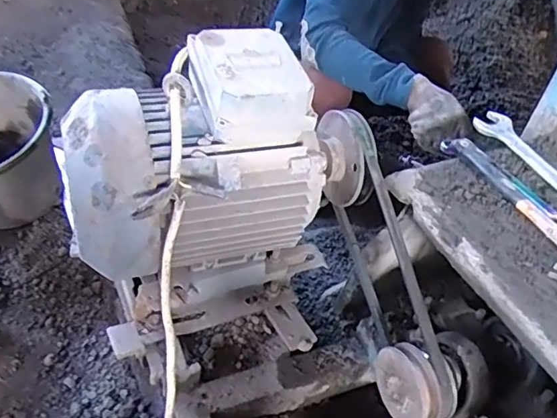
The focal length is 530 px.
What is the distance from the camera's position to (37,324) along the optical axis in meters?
0.939

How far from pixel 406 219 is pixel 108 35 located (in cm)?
123.2

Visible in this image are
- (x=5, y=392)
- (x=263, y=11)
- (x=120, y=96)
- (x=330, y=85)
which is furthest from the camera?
(x=263, y=11)

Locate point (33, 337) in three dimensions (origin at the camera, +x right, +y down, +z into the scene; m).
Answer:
(-0.427, 0.224, 0.915)

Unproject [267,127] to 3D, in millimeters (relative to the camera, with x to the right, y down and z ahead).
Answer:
(-12, -91, 594)

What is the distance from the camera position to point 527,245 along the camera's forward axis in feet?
2.183

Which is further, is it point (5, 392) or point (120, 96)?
point (5, 392)

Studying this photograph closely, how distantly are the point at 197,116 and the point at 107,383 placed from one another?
1.640 ft

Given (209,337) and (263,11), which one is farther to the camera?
(263,11)

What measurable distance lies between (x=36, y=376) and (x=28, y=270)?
239 millimetres

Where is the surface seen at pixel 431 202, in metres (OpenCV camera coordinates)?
(0.209, -0.009, 0.719)

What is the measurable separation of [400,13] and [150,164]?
3.421ft

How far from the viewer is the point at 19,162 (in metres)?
0.927

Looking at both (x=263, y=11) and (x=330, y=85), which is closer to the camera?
(x=330, y=85)

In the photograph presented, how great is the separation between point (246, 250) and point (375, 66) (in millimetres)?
573

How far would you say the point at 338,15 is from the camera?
3.733 feet

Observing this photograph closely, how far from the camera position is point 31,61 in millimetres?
1491

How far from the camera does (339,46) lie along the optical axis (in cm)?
109.0

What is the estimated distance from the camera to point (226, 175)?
594 millimetres

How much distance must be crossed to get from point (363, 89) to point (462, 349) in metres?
0.613

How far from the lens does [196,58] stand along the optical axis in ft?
2.001

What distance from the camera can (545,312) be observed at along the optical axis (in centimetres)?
59.1

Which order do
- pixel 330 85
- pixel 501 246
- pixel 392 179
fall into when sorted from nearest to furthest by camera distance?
1. pixel 501 246
2. pixel 392 179
3. pixel 330 85
